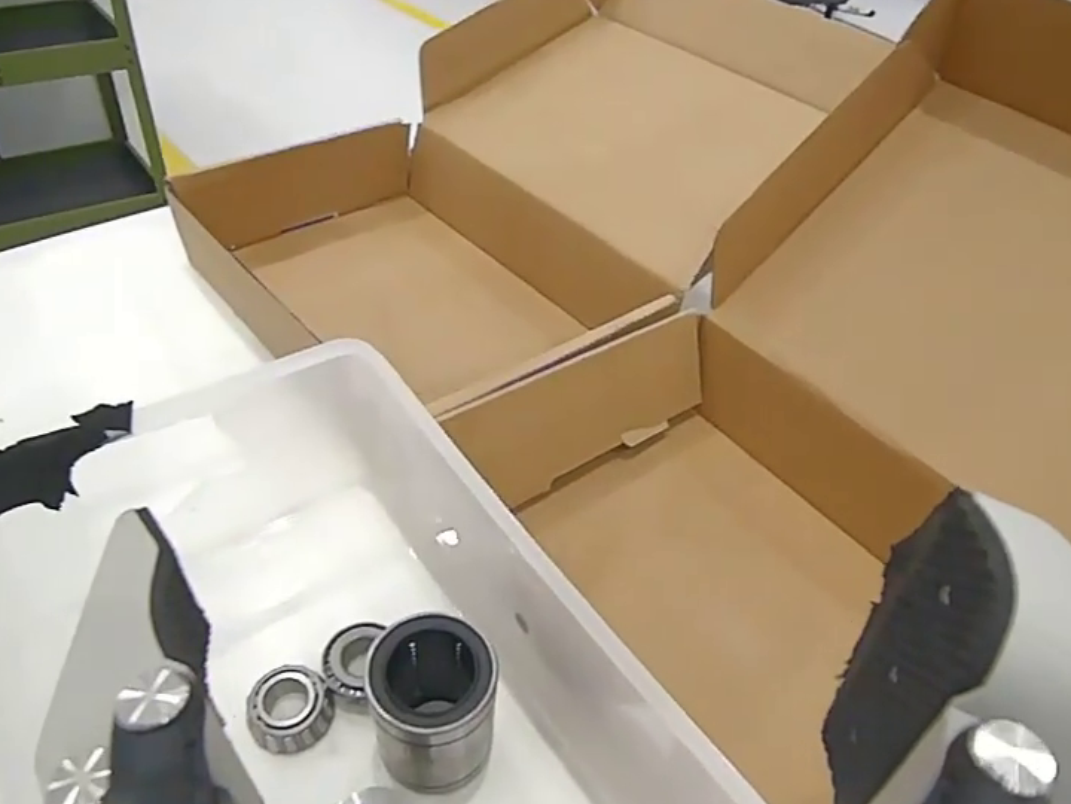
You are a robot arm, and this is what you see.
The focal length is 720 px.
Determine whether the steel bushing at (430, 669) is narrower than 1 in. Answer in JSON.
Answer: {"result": false}
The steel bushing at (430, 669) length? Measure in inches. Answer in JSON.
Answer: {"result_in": 3.0}
